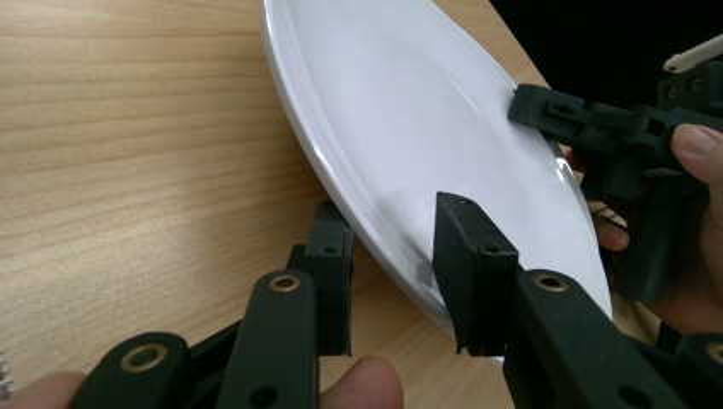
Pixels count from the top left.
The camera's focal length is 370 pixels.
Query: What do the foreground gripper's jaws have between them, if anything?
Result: The edge of the tilted white plate is between the jaws.
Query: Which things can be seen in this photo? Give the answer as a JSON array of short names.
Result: ["white plate", "wooden tabletop", "black gripper in the foreground", "second black gripper", "human fingers"]
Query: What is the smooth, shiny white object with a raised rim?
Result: It is a white plate.
Query: The spot at (x=476, y=290) — depth?
Result: 3.0 inches
Query: What's the camera depth reading for the spot at (x=386, y=92)?
Result: 6.9 inches
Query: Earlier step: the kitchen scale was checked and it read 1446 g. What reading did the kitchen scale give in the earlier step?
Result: The kitchen scale read 1446 g.
